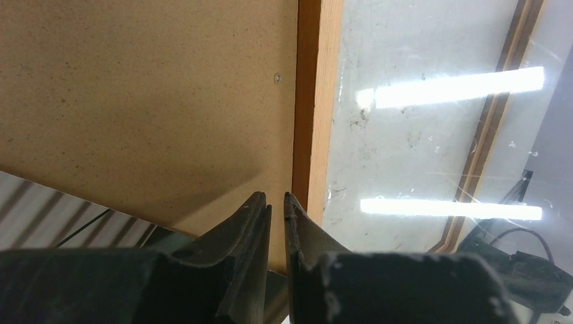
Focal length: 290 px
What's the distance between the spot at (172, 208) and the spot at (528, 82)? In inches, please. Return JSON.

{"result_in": 21.2}

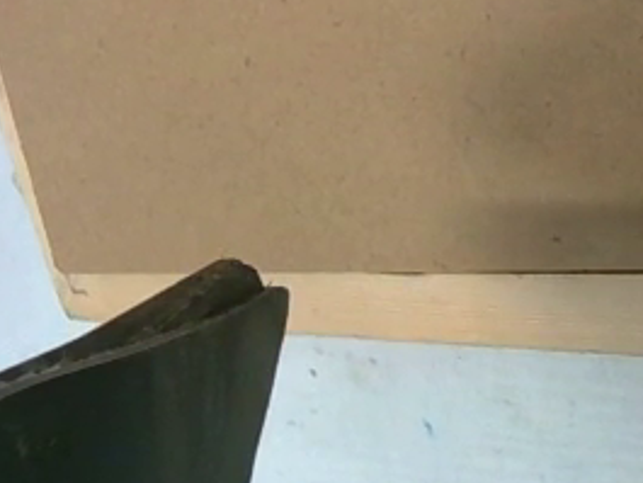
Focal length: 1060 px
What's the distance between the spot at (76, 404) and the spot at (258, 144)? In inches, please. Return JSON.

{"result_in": 4.8}

